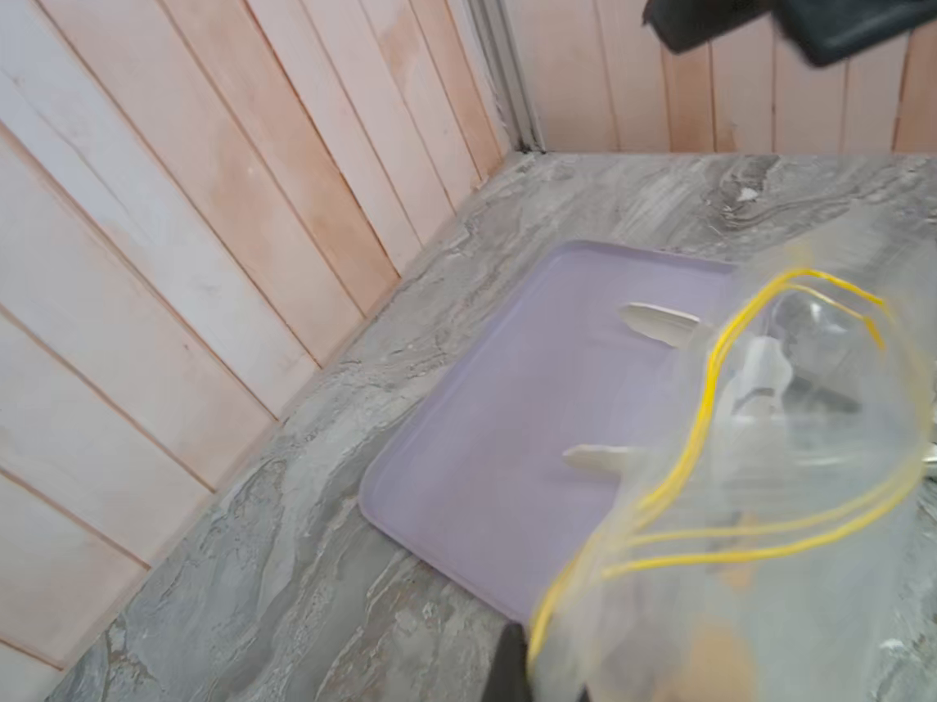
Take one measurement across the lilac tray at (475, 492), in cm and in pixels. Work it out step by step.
Physical size ≈ 30.4 cm
Opposite edges: (432, 565), (661, 253)
Size in the image = √((661 - 432)² + (565 - 253)²) = 387 px
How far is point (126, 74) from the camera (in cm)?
38.2
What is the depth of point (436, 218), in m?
0.662
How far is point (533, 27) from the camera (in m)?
0.671
